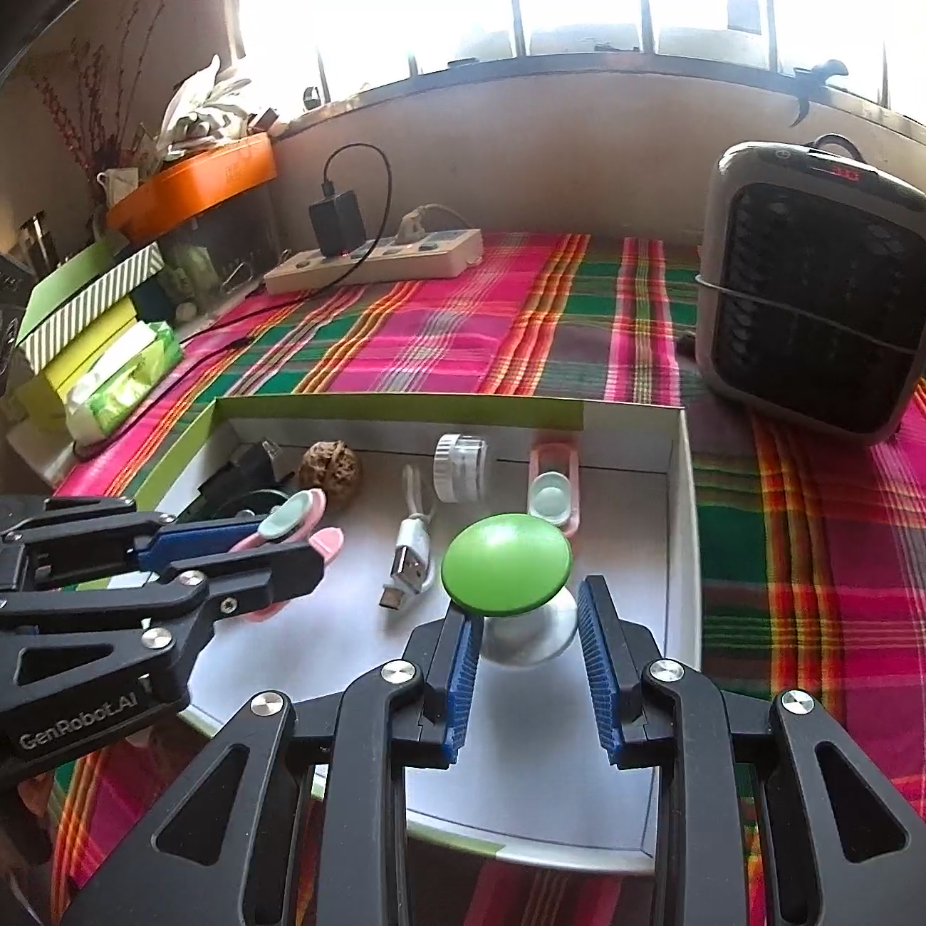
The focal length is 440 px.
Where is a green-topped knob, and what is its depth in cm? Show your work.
Location: (507, 564)
Edge pixels: (442, 576), (571, 553)
Apparent span = √((571 - 442)² + (576 - 553)²) = 131 px
Physical span ≈ 3.2 cm
Distance = focal length × physical span / apparent span = 440 × 3.2 / 131 = 10.7 cm
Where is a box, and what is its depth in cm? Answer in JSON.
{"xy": [535, 792], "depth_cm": 10.2}
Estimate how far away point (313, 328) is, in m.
0.32
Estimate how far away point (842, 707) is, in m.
0.10
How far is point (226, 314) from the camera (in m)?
0.42
